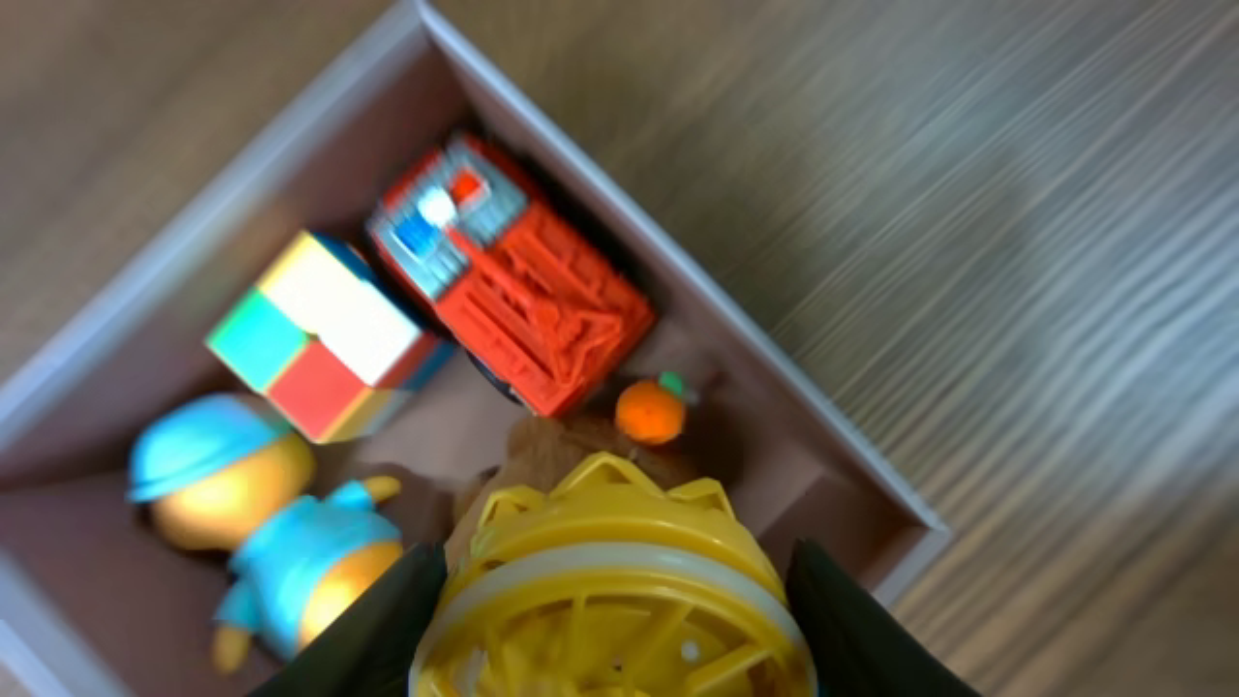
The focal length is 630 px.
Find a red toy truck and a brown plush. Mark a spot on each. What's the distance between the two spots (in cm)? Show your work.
Red toy truck: at (548, 318), depth ≈ 18.4 cm
Brown plush: at (552, 444), depth ≈ 19.9 cm
Difference across the image ≈ 3.9 cm
Depth difference = 19.9 - 18.4 = 1.5 cm
Distance = sqrt(difference across the image^2 + depth difference^2) = sqrt(3.9^2 + 1.5^2) = 4.2 cm
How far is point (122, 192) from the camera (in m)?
0.261
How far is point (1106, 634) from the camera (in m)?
0.247
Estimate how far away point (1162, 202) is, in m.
0.255
